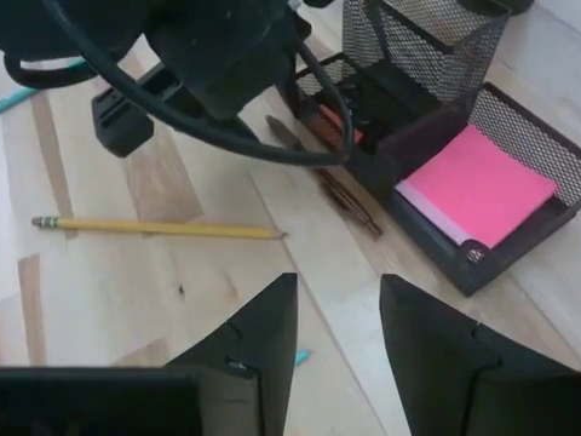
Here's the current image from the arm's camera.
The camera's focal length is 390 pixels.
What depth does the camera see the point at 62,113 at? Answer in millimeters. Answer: 362 mm
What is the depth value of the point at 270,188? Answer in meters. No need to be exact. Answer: 0.30 m
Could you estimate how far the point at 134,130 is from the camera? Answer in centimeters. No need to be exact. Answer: 24 cm
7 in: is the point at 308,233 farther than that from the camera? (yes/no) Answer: yes
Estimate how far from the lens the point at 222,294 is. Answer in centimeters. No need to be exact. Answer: 26 cm
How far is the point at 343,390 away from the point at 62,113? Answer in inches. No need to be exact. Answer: 13 in
